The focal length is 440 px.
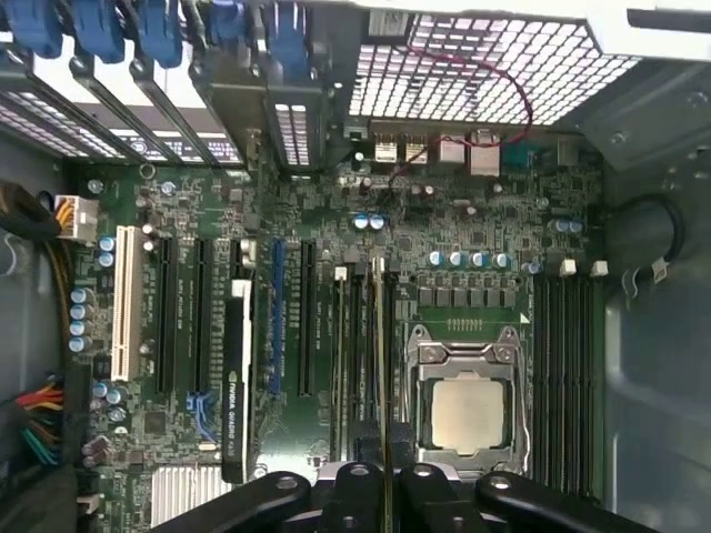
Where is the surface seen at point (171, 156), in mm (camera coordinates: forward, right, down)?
(243, -101, -65)

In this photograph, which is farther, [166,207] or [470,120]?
[166,207]

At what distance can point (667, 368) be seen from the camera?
0.232 m

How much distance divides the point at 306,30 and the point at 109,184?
0.177 meters

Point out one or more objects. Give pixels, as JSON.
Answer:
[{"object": "stick", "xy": [382, 354]}]

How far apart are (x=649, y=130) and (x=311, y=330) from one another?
0.197 metres

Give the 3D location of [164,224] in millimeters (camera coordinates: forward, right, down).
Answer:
(258, -111, -28)

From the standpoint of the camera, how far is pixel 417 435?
0.850 feet

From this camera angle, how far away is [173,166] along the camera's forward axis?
26.2 cm

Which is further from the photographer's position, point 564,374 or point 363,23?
point 564,374

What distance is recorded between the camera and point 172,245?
255 mm

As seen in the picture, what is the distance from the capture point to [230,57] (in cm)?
15.1

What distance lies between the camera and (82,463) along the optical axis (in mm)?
240

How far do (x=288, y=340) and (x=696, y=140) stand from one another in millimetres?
221

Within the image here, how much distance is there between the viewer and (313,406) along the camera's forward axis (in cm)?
26.1

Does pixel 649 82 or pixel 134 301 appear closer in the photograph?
pixel 649 82

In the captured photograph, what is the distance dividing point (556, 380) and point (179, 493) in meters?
0.230

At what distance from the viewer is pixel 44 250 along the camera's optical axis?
9.27 inches
